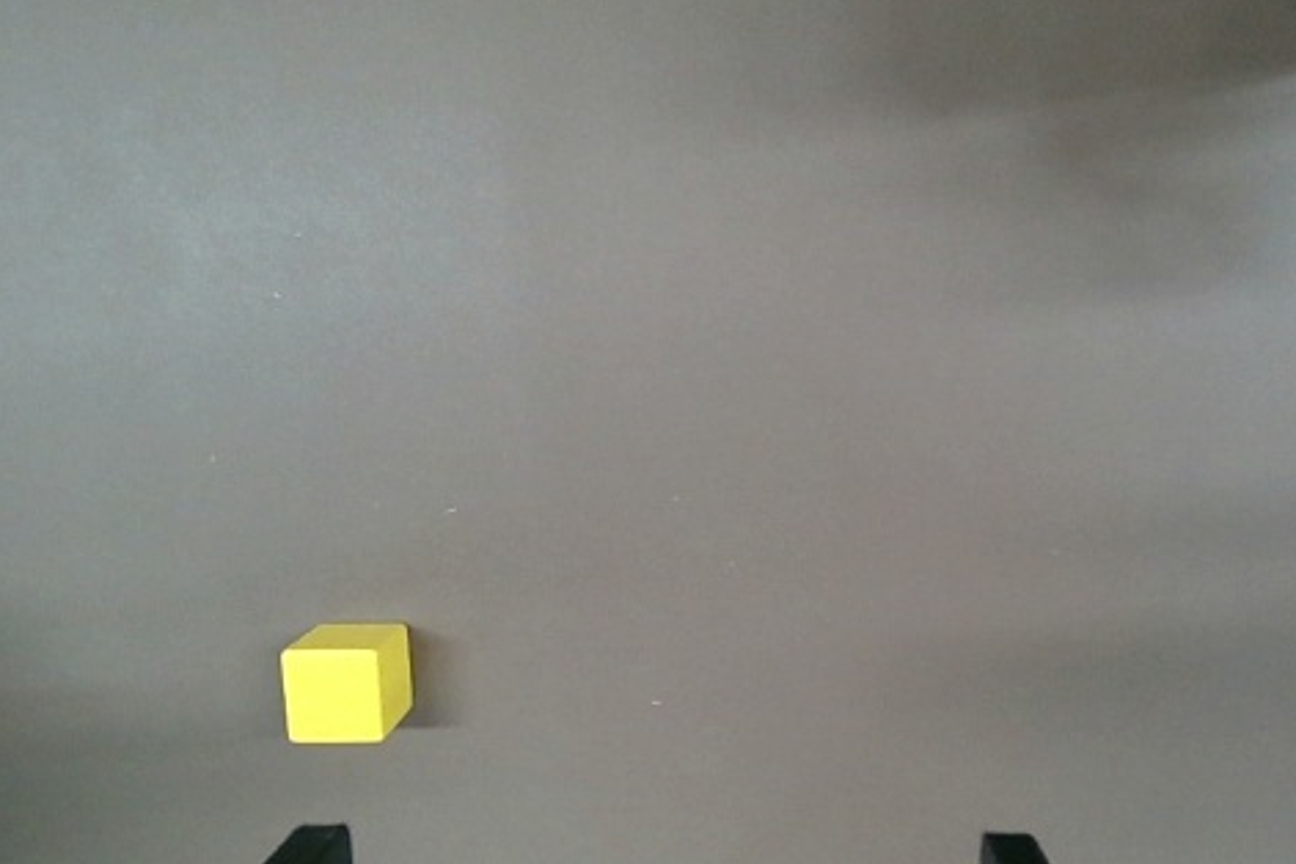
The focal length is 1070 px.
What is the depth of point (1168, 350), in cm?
55.3
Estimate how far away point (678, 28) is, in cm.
53.4
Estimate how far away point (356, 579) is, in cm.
57.7
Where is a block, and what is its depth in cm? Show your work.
Position in the image: (345, 681)
Edge pixels: (282, 683), (414, 683)
Size in the image = 414 − 282 = 132 px
Physical size ≈ 6.8 cm
Distance = focal length × physical size / size in the image = 1070 × 6.8 / 132 = 55.1 cm
